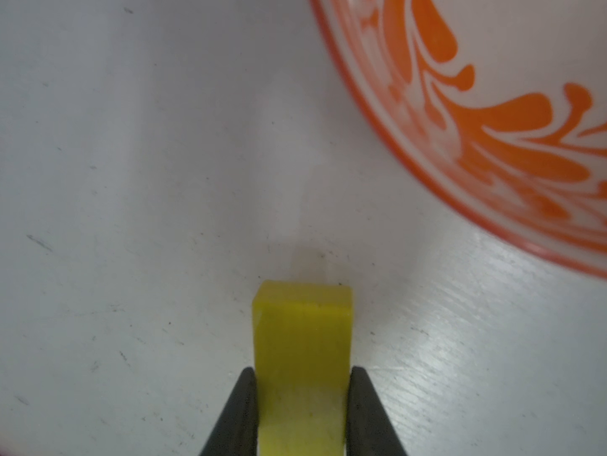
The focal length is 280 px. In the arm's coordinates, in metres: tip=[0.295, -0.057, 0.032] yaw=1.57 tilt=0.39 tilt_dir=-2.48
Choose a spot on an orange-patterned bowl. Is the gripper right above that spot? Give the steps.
Orange-patterned bowl: at (520, 113)
Where the gripper would land: (296, 382)
Error right in the picture ~ 0.062 m
Error up in the picture ~ 0.080 m
Picture right, in the arm's axes = (cos(yaw), sin(yaw)) = (cos(1.57), sin(1.57)) = (0.001, 1.000)
Picture up, in the arm's axes = (-sin(yaw), cos(yaw)) = (-1.000, 0.001)
Move = error right * picture right + error up * picture up = 0.062 * (0.001, 1.000) + 0.080 * (-1.000, 0.001) = (-0.080, 0.062) m
New position = tip + move = (0.295, -0.057) + (-0.080, 0.062) = (0.215, 0.005) m
Distance to move = sqrt((-0.080)**2 + 0.062**2) = 0.101 m
Lined up (within 0.02 m)? 0.101 >= 0.02, so no
